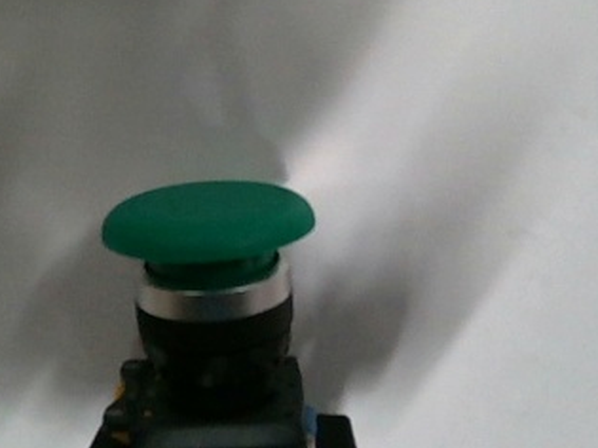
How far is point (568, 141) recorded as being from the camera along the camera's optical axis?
0.166 metres

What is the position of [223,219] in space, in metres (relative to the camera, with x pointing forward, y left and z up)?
(0.129, 0.013, 0.001)

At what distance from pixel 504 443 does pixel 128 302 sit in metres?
0.097

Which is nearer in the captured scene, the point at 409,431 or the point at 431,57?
the point at 431,57

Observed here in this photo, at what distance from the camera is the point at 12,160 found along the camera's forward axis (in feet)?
0.499

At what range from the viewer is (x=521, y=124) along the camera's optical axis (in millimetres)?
164

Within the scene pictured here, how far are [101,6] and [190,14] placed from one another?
0.060ft

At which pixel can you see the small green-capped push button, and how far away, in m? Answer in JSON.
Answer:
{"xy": [209, 302], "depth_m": 0.126}

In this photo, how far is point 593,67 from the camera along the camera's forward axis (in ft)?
0.535

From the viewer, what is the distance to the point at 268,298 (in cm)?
12.9

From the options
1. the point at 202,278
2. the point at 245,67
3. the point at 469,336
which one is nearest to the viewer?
the point at 202,278

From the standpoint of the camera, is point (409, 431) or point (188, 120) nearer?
point (188, 120)

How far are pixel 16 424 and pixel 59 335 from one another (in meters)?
0.024

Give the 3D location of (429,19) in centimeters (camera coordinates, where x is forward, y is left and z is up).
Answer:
(15.6, -2.8, 4.4)

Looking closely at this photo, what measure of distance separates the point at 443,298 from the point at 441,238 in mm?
15

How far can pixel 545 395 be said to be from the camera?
181 mm

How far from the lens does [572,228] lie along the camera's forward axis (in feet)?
0.562

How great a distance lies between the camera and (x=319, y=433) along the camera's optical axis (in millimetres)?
147
